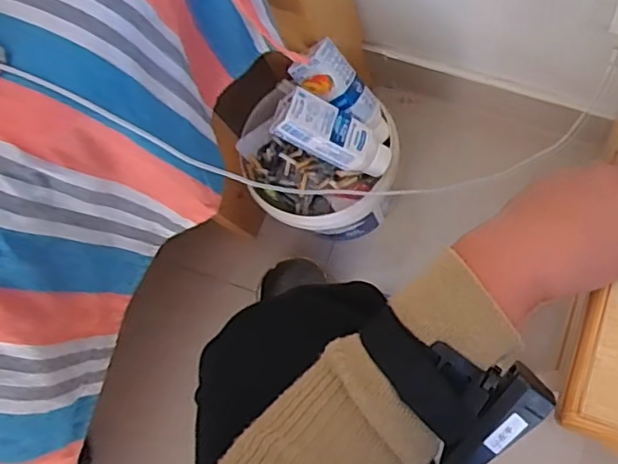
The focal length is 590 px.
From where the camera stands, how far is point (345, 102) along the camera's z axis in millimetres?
694

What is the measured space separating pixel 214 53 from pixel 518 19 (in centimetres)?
35.2

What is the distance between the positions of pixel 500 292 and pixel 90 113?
1.149 ft

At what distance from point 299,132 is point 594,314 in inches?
16.16

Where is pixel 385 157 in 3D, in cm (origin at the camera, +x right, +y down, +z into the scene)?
(9.4, -8.9, 70.0)

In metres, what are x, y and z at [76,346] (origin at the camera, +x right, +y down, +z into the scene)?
(-0.192, 0.100, 0.587)

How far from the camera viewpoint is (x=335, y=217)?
730 millimetres

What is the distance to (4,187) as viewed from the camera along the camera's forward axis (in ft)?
1.512

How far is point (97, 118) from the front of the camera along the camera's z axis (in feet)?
1.643

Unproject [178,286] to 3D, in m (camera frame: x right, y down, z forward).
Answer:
(-0.164, 0.074, 0.878)

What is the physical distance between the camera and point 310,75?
2.239 feet

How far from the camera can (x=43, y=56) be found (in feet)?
1.589

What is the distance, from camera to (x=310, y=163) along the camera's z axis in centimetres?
72.1

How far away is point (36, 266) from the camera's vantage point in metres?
0.525

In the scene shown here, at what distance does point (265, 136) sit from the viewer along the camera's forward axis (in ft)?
2.502
